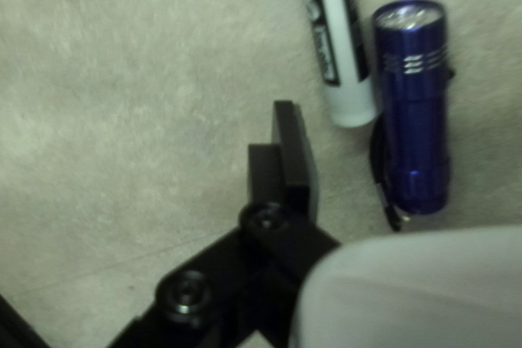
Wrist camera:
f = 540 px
### Cropping away the half of the image with the blue metallic flashlight, which half would be kept, right or left?
A. left B. right
A

### If the blue metallic flashlight were pushed to the right in the image, would it end up nearer the photo's centre?
A. no B. yes
A

